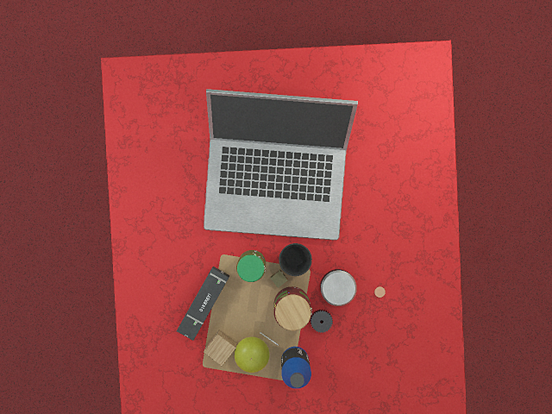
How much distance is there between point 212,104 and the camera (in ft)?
5.41

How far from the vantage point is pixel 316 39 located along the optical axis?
246.6 cm

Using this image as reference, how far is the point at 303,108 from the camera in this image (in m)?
1.64

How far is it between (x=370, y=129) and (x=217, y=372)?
68.8 centimetres

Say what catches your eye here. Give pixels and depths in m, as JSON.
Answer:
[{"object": "can", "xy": [338, 287], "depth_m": 1.776}, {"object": "gear", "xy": [323, 324], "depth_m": 1.791}]

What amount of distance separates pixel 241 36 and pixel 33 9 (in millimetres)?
684

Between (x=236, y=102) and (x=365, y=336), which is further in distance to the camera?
(x=365, y=336)

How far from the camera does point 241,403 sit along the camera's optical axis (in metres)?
1.82

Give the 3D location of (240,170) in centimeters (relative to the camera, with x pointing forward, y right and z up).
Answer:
(178.8, -8.5, 8.7)

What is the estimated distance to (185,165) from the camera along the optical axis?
5.907 feet

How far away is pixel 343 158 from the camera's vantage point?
1788mm

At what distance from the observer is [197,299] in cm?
177.6

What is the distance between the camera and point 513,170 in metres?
2.48

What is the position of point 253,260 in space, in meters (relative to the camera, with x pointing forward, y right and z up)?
(1.699, -0.052, -0.120)

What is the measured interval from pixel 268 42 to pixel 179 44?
29.1 cm

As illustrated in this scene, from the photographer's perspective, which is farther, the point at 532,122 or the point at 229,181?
the point at 532,122

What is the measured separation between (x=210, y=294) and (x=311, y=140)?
0.43 m

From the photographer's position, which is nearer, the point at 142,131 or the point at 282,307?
the point at 282,307
